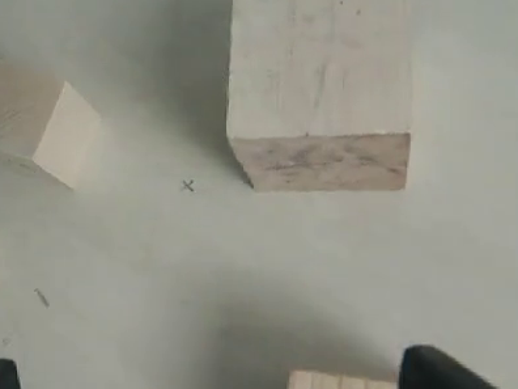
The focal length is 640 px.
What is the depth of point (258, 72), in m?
0.281
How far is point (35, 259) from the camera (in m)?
0.377
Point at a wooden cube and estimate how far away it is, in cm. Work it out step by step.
Pixel: (319, 88)
Edge pixels: (229, 77), (410, 77)
Size in the image = 410 - 229 = 181 px
True size ≈ 7.6 cm
Depth = focal length * true size / size in the image = 640 * 7.6 / 181 = 26.9 cm
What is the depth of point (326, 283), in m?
0.330
